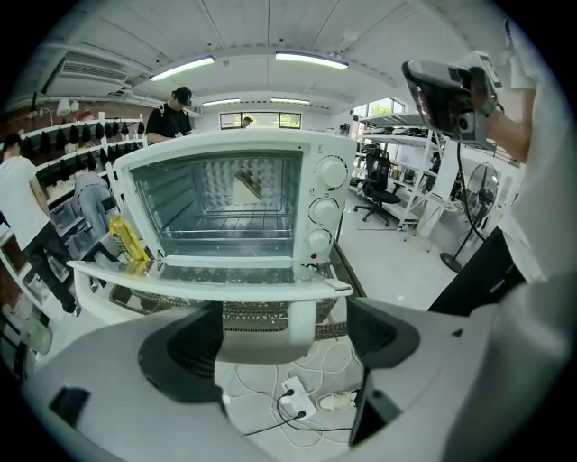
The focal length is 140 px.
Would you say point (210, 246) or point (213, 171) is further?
point (213, 171)

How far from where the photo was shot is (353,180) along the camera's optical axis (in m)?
3.346

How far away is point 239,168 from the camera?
1.316 feet

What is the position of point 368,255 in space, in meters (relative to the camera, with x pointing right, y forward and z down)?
(0.921, 1.393, 0.261)

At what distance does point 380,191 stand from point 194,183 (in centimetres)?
251.1

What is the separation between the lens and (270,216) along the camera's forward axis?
487mm

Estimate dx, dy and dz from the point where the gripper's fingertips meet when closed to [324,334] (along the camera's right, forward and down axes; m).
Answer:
(0.057, 0.090, 0.124)

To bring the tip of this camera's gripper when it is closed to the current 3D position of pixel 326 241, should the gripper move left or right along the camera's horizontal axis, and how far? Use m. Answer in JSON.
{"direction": "right", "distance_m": 0.068}

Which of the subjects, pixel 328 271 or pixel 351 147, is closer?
pixel 351 147

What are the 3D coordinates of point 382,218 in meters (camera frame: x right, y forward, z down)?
(1.728, 2.147, -0.255)

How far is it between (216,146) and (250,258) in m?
0.225

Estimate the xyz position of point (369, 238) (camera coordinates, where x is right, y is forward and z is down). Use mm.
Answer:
(1101, 1655, 78)

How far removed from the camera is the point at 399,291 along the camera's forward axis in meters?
0.985

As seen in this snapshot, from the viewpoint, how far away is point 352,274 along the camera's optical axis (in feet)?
0.994

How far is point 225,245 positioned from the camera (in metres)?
0.325

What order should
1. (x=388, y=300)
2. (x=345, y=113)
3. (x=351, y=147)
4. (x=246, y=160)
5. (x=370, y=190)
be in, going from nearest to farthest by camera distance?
(x=351, y=147)
(x=246, y=160)
(x=388, y=300)
(x=370, y=190)
(x=345, y=113)

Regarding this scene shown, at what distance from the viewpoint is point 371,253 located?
1.424 m

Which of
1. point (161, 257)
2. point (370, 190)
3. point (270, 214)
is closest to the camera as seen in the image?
point (161, 257)

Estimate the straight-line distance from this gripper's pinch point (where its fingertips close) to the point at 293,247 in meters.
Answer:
0.177

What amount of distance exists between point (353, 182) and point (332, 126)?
11.598ft

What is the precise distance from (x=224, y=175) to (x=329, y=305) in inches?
18.76

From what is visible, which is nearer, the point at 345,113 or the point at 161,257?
the point at 161,257

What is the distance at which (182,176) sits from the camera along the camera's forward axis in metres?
0.331

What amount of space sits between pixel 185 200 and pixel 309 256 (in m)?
0.405

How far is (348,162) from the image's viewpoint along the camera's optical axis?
0.183m

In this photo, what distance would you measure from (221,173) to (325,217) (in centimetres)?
37.7

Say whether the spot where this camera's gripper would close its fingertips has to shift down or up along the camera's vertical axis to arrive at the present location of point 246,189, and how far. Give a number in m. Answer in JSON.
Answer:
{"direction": "up", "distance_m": 0.181}
